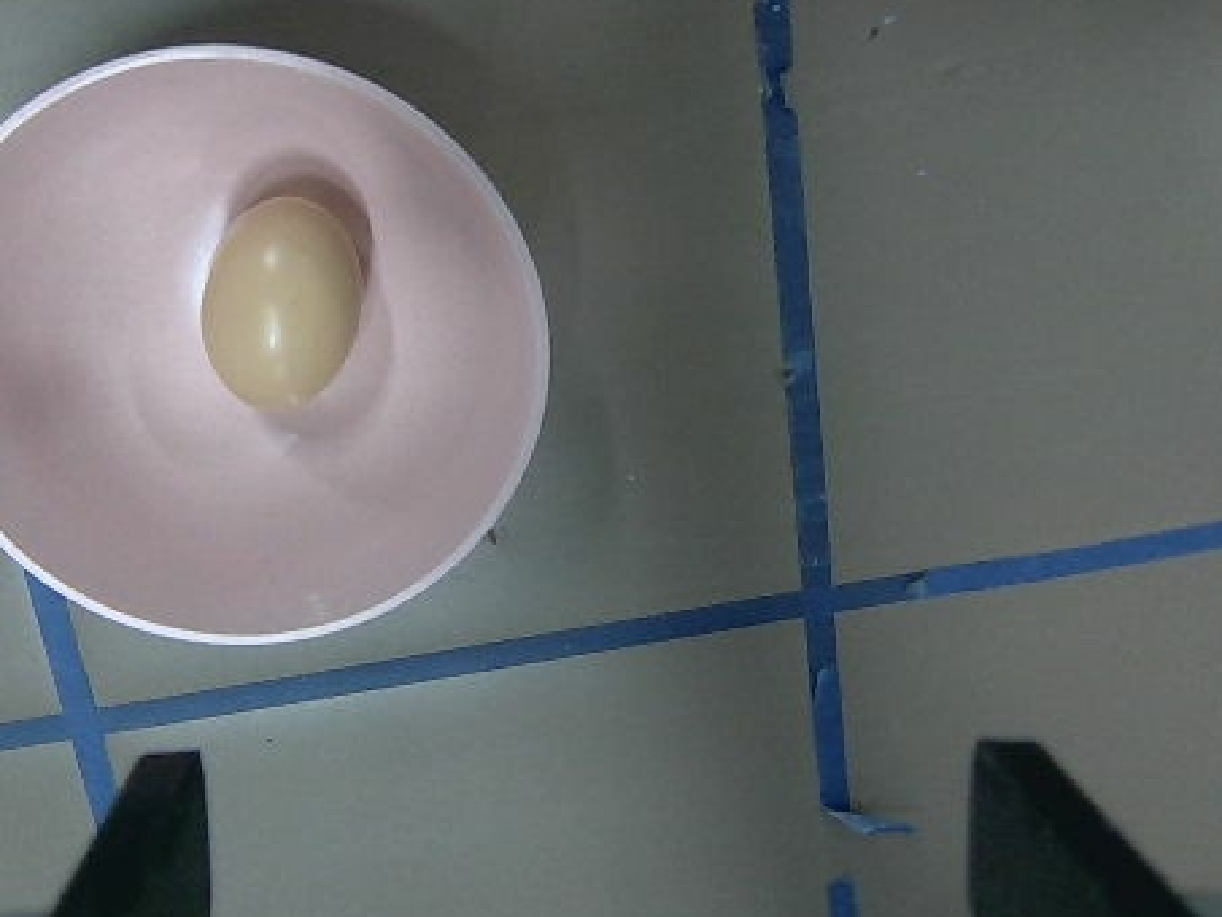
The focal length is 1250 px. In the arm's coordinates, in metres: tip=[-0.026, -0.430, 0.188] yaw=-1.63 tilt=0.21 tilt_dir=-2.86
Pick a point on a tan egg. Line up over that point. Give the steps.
Tan egg: at (279, 314)
Where the gripper would land: (485, 365)
Offset right in the picture ~ -0.051 m
Offset up in the picture ~ 0.014 m
Picture right, in the arm's axes = (cos(yaw), sin(yaw)) = (cos(-1.63), sin(-1.63)) = (-0.059, -0.998)
Picture up, in the arm's axes = (-sin(yaw), cos(yaw)) = (0.998, -0.059)
Move = offset right * picture right + offset up * picture up = -0.051 * (-0.059, -0.998) + 0.014 * (0.998, -0.059) = (0.017, 0.050) m
Target = tip + move = (-0.026, -0.430) + (0.017, 0.050) = (-0.009, -0.380) m
Length of the move = sqrt(0.017**2 + 0.050**2) = 0.053 m
Lined up to begin with (within 0.02 m)? 0.053 >= 0.02, so no
